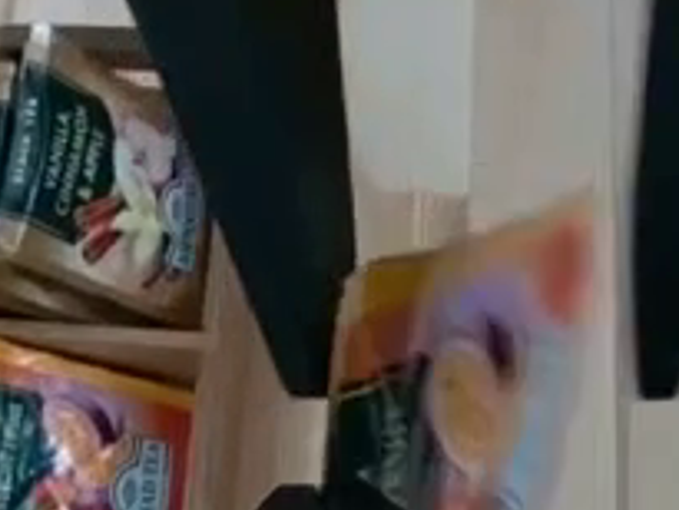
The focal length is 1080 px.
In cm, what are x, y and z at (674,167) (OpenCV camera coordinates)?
(2.6, -0.7, 8.9)

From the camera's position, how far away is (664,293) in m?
0.09

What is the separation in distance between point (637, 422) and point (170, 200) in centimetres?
14.9

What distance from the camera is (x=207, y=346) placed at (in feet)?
0.91

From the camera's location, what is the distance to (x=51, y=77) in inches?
10.94

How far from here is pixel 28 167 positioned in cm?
26.9

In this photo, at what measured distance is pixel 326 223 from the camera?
108mm

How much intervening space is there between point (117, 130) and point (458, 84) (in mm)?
121

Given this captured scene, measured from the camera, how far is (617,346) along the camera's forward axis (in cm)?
32.6

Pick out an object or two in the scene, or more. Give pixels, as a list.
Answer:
- held sachet (468, 389)

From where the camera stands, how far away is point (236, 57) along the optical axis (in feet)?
0.32

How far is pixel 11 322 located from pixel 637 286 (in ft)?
0.72

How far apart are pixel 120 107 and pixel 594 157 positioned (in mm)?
149

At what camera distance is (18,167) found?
10.58 inches

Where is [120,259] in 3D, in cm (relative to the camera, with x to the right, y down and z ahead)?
(-5.9, 0.2, 28.4)
